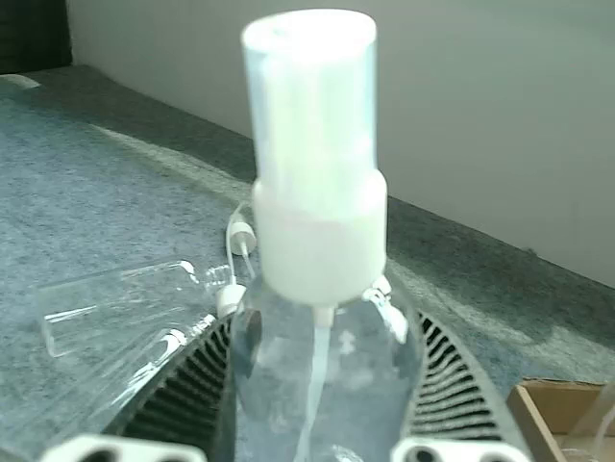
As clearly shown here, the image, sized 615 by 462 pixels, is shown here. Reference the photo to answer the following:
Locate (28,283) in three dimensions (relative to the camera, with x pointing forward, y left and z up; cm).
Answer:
(28.6, 19.1, -3.4)

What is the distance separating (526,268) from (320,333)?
37.7 centimetres

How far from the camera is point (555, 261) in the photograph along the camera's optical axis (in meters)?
0.430

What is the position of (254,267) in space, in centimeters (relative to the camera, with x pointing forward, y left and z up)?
(34.2, 5.1, -2.8)

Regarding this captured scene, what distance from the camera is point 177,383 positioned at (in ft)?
0.283

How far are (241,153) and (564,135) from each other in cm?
33.2

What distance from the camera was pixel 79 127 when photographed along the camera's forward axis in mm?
489

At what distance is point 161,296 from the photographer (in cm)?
29.7

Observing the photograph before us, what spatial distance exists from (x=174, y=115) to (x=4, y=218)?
0.904ft

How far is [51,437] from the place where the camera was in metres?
0.208

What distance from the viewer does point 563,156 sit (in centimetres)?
39.0

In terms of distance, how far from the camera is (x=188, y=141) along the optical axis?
509 millimetres

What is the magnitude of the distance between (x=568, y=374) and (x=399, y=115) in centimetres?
28.1

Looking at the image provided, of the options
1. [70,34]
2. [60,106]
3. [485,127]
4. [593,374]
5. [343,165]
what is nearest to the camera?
[343,165]

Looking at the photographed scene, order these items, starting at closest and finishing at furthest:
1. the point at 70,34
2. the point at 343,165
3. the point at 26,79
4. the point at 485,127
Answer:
the point at 343,165, the point at 485,127, the point at 26,79, the point at 70,34

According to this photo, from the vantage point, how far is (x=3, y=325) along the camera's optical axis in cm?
25.5

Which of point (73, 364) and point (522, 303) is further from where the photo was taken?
point (522, 303)

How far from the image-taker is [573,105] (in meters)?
0.371

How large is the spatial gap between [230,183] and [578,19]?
0.337m

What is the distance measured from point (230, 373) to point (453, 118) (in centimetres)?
38.9

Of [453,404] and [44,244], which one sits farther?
[44,244]

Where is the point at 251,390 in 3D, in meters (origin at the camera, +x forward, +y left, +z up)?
(0.097, 0.015, -0.035)

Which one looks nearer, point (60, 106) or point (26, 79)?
point (60, 106)
